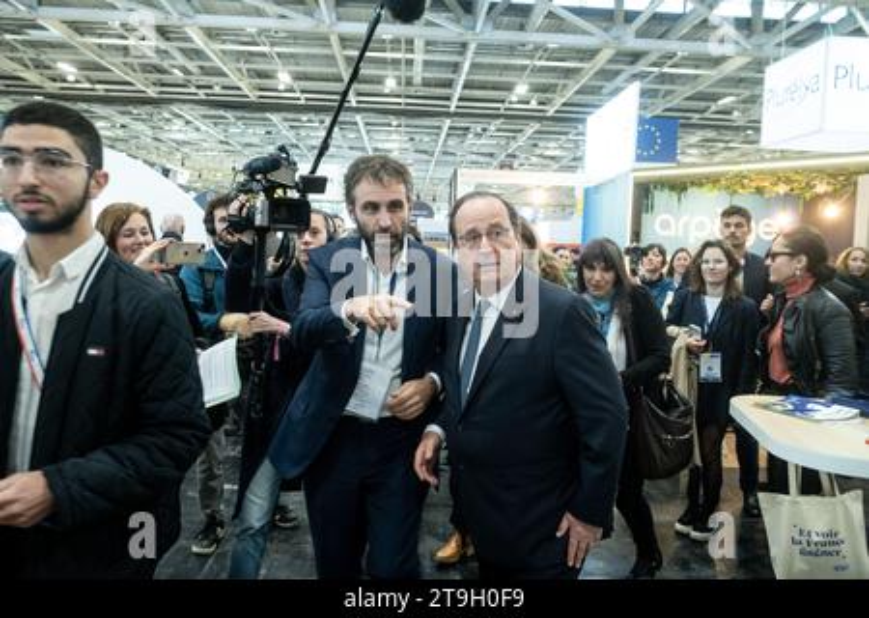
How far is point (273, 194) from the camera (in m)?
1.844
